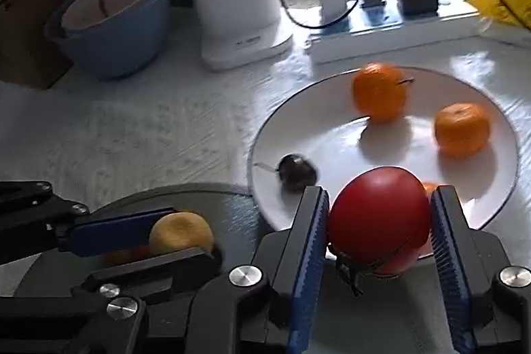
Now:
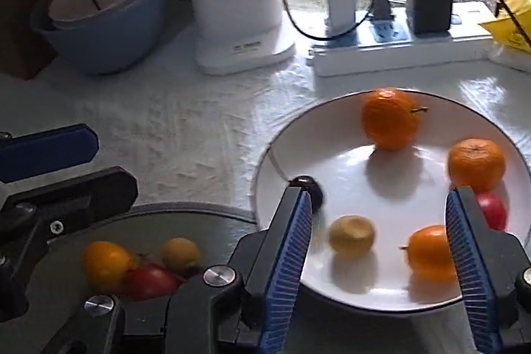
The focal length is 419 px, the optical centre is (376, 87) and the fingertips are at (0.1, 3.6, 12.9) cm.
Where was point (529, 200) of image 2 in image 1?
[517, 160]
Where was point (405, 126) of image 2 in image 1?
[393, 97]
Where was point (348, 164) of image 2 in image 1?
[340, 138]
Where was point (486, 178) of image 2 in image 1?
[470, 138]
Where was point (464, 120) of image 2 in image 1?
[452, 90]
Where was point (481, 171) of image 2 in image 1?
[465, 132]
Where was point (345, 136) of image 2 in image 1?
[338, 113]
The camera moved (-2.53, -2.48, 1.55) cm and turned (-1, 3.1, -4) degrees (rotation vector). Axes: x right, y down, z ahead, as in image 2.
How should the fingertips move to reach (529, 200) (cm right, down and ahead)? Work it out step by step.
In image 1: (517, 160)
Lens distortion: too large to triangulate
Depth ≈ 24.1 cm
Right of the camera ≈ 9.5 cm
Down from the camera ≈ 7.0 cm
From the fingertips = (right, down, depth) − fingertips = (9.5, 7.0, 24.1) − (0.1, 3.6, 12.9) = (9.4, 3.4, 11.2) cm
Is that point where the fingertips would close? no
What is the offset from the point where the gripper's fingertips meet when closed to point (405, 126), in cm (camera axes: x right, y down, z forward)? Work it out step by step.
In image 1: (393, 97)
Lens distortion: small
Corrected for the turn = (393, 97) rotated by (1, -3.1, 4) degrees = (370, 90)
Shift in y = 90 − 126 = -36 px
Pixels from centre = 90 − 87 = 3 px
Depth = (focal length × move down − pixels from centre × move ahead) ÷ shift = (419 × (-2.48) − 3 × 1.55) ÷ (-36) = (-1039.12 − 4.65) ÷ (-36) = -1043.77 ÷ (-36) = 29.0 cm
Right of the camera = (x − centre x) × depth ÷ focal length = (405 − 376) × 29.0 ÷ 419 = 2.0 cm
Down from the camera = (y − centre y) × depth ÷ focal length = (126 − 87) × 29.0 ÷ 419 = 2.7 cm
From the fingertips = (right, down, depth) − fingertips = (2.0, 2.7, 29.0) − (0.1, 3.6, 12.9) = (1.9, -0.9, 16.1) cm
Is that point where the fingertips would close? no
